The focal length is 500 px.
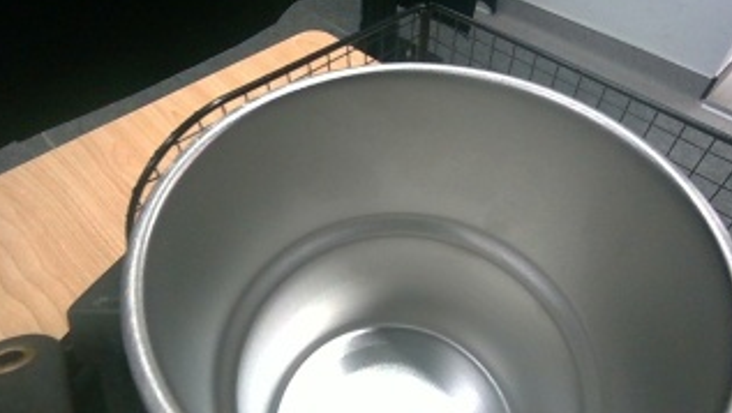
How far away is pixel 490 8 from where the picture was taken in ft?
6.386

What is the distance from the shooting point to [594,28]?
173.9cm

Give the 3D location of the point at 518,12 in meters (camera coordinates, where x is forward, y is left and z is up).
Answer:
(1.894, -0.574, 0.731)

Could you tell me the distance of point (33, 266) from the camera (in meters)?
0.362

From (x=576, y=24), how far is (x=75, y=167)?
177.3 centimetres

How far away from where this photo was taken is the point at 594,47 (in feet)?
5.775

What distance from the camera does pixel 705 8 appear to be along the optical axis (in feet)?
4.918

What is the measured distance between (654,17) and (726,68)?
274mm

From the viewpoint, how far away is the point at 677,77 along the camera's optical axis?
162.0cm

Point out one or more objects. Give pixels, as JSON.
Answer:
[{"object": "steel cup", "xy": [439, 280]}]

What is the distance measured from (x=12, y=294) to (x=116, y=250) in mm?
72

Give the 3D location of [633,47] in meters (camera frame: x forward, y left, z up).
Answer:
(1.670, -0.891, 0.530)

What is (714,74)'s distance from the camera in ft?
5.143

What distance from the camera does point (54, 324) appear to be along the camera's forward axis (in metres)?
0.330
